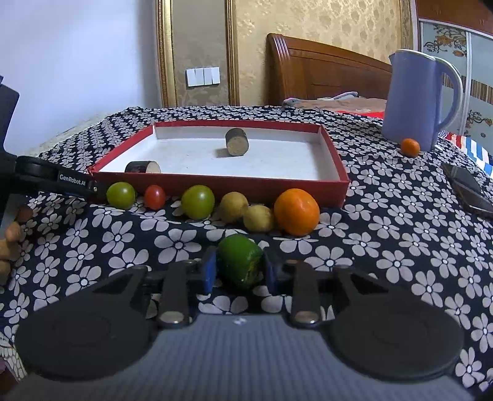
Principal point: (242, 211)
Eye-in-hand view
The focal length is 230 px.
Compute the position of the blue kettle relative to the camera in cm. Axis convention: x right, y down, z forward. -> [39.3, -19.6, 37.8]
